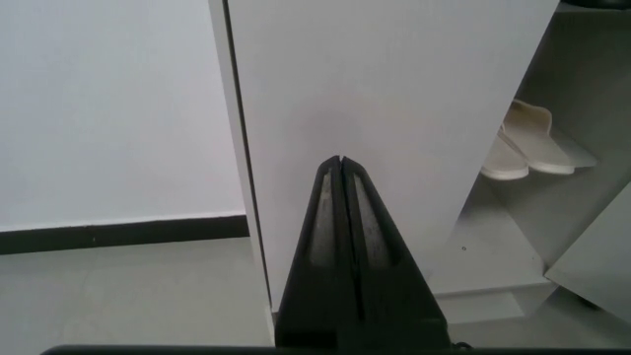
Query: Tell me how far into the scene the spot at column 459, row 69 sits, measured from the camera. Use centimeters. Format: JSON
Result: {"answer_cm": 21.5}
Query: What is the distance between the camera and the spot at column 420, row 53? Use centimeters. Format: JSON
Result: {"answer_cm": 20.2}
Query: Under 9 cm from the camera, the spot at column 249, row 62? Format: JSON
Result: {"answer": false}
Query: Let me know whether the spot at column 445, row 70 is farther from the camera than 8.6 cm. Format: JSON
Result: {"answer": true}
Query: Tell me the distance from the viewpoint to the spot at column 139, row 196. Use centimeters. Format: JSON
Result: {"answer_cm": 57.3}
